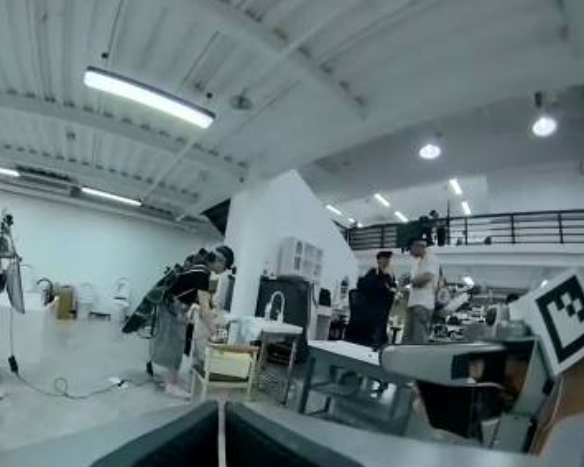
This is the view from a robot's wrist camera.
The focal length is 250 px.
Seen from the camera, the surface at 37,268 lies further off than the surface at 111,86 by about 1.58 m.
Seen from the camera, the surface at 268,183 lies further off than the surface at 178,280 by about 1.65 m.
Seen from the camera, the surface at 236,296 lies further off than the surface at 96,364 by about 1.14 m.
